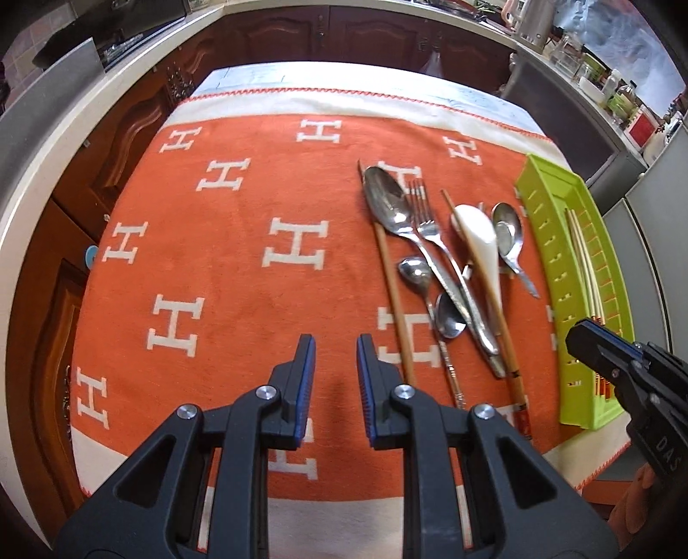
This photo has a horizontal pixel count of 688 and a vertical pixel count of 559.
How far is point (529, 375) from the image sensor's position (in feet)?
0.552

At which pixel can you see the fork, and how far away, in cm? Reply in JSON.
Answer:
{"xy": [424, 214], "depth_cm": 22.5}

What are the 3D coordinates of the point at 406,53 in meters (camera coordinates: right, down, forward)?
(0.252, -0.784, 0.696)

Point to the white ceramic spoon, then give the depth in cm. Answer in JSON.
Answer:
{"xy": [480, 240], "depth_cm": 19.5}

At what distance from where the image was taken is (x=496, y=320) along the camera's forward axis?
177 mm

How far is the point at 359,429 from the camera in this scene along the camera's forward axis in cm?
15.1

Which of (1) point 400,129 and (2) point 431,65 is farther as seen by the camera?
(2) point 431,65

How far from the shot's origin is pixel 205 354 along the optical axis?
16.3 centimetres

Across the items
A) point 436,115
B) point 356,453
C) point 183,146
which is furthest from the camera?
point 436,115

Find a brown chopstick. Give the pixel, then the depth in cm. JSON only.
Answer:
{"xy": [394, 293], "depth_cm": 18.8}

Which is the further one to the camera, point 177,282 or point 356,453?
point 177,282

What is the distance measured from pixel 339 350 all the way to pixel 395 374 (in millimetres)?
85

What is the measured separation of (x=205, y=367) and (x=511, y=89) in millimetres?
1244

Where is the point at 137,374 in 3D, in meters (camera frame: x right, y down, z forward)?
(-0.154, 0.080, 0.149)

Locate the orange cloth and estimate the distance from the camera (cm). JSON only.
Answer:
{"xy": [241, 275], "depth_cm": 19.1}

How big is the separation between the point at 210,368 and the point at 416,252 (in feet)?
0.592

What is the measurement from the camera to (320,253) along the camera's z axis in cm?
20.2

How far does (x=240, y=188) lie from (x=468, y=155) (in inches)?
10.33

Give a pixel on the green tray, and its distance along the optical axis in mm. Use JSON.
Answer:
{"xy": [554, 257], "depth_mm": 197}

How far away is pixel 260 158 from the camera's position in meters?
0.244

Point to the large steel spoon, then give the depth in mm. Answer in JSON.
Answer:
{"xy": [387, 206], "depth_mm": 210}

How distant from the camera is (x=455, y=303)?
187 millimetres

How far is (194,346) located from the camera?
0.165 meters
